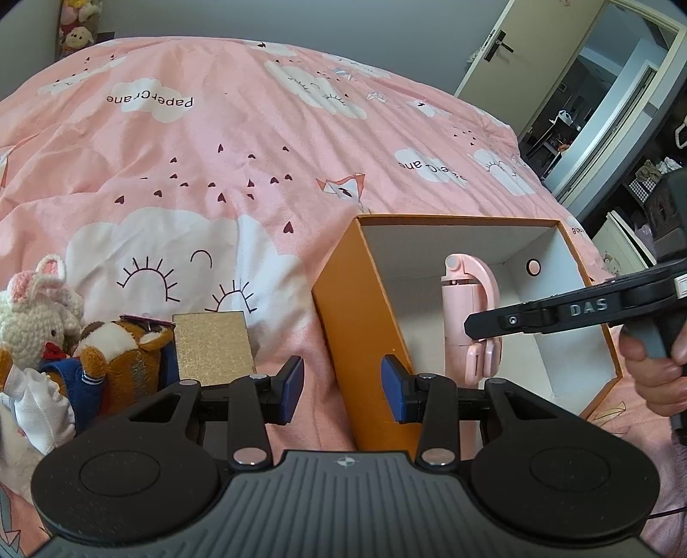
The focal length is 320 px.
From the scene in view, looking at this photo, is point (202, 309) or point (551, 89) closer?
point (202, 309)

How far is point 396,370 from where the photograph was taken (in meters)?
0.120

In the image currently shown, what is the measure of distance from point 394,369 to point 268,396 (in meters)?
0.050

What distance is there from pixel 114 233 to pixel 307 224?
0.618 feet

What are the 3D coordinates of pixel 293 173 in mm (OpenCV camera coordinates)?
(-67, -145, 388)

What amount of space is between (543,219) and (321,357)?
0.285m

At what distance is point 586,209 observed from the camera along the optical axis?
1.620 meters

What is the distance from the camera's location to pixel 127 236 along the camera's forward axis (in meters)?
0.236

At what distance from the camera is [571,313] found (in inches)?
5.49

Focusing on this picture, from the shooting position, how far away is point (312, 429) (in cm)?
23.0

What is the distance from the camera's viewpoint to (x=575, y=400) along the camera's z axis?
0.290 meters

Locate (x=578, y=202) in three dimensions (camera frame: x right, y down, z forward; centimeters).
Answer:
(154.8, -56.1, 166.3)

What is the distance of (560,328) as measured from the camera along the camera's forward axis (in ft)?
0.478

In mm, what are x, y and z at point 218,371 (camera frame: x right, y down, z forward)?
(-90, 60, 210)

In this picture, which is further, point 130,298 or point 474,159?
point 474,159

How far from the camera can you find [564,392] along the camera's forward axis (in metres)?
0.334

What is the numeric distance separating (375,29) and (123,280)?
6.465 ft

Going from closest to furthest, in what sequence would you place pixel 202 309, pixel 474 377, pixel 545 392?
pixel 474 377, pixel 202 309, pixel 545 392

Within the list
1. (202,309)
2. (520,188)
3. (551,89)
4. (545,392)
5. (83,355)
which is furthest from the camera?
(551,89)

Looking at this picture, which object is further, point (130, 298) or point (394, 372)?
point (130, 298)

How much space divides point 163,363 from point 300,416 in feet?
0.367

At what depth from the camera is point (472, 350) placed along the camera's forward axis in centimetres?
21.3

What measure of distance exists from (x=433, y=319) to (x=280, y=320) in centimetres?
16.5
